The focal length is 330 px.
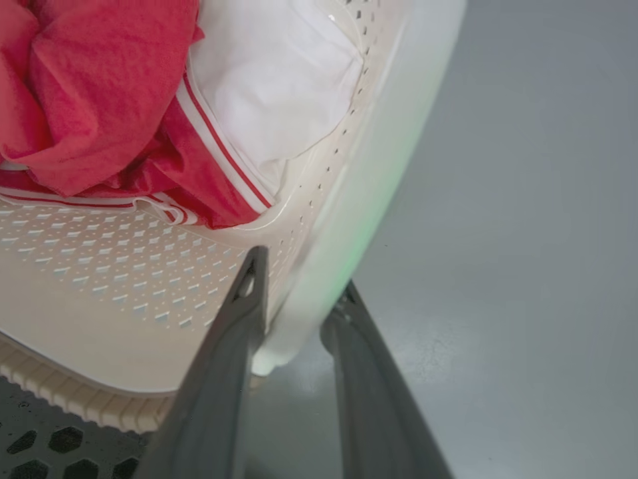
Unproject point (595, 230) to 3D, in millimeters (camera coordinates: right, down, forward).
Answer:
(201, -7, 252)

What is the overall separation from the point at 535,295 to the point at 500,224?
2.47 inches

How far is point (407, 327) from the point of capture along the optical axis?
0.892ft

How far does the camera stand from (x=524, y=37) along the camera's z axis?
0.233 metres

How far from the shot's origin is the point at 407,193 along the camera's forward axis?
0.261 m

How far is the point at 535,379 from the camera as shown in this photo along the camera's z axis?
0.913ft

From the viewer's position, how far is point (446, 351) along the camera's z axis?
278 millimetres

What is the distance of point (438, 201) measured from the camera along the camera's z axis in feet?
0.860

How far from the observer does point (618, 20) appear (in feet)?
0.737

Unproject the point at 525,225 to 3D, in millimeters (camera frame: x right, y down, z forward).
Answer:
(153, -11, 258)

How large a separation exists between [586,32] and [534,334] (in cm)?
22.0

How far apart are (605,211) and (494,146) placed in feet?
0.301

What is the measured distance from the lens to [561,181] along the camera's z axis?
24.9cm

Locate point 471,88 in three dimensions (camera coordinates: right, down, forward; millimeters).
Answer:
(109, -109, 244)

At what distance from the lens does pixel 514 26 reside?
9.15 inches

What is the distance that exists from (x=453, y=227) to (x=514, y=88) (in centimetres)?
10.6

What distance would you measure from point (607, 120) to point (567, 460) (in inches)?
10.85

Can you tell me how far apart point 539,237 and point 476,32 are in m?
0.155
